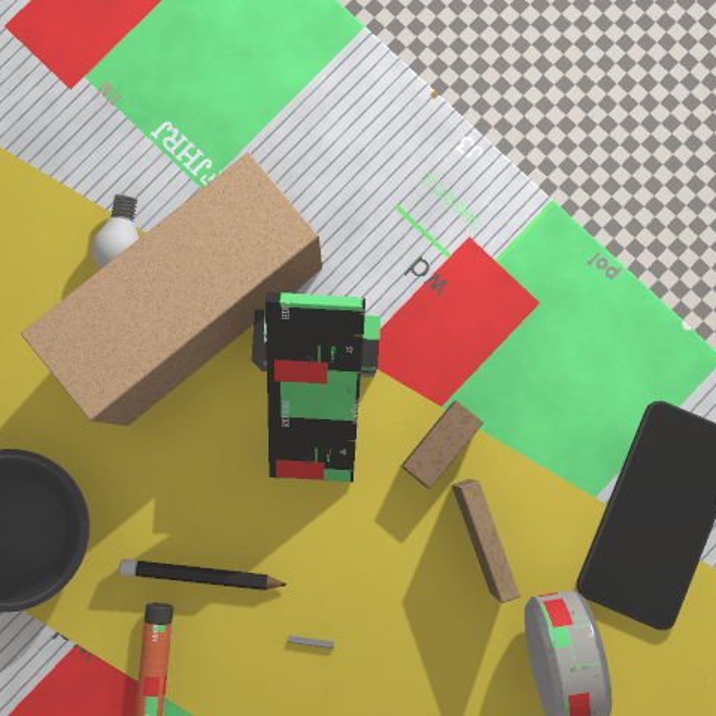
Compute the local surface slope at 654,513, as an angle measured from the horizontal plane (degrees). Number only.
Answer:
0
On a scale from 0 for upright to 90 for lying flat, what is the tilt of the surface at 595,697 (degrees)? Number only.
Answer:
67
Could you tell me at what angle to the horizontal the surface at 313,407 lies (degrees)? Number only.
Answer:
50
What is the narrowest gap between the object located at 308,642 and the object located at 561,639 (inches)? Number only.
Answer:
5.1
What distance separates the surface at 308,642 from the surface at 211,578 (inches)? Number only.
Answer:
3.1
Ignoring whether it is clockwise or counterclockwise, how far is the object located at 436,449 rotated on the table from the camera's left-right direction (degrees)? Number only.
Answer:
51
